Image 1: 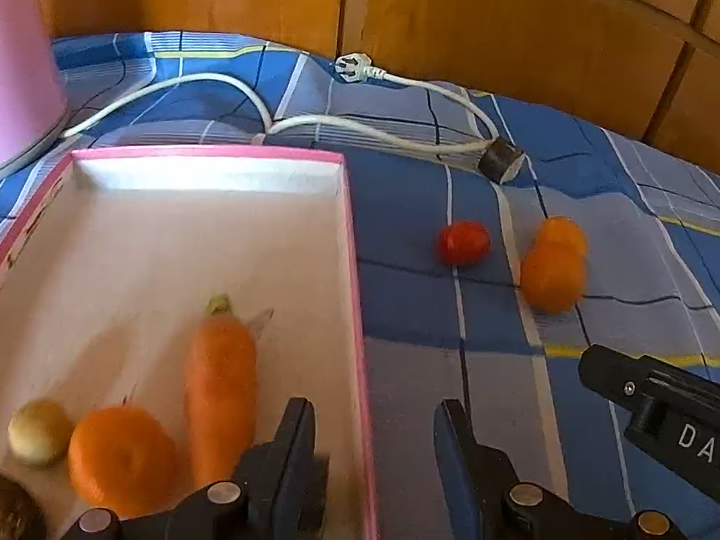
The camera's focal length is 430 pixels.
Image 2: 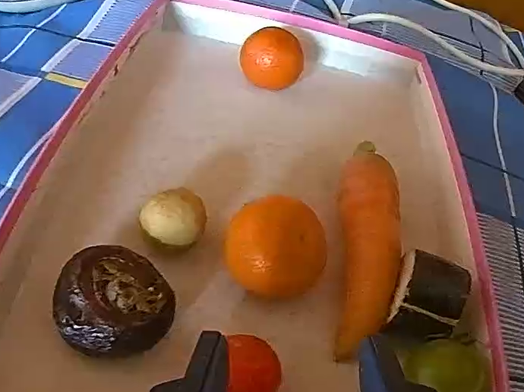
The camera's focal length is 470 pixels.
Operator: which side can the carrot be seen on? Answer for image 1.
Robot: left
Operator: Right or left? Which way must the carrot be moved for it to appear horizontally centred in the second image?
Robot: left
